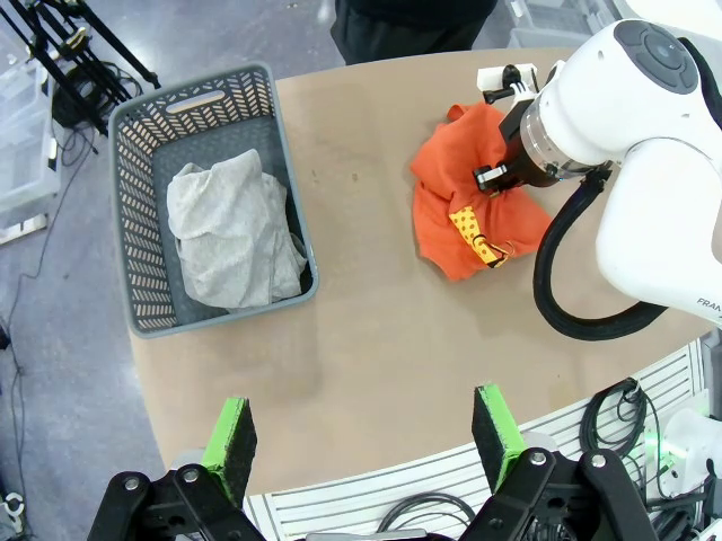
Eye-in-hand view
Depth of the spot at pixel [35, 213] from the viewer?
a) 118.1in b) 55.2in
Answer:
b
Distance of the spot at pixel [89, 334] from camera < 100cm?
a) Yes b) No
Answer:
b
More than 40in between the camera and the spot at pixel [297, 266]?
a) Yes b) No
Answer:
b
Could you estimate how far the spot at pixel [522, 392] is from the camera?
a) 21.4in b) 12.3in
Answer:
a
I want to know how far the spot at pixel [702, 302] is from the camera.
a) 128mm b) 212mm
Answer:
b
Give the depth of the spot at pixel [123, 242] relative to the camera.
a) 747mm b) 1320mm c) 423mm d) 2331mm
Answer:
c
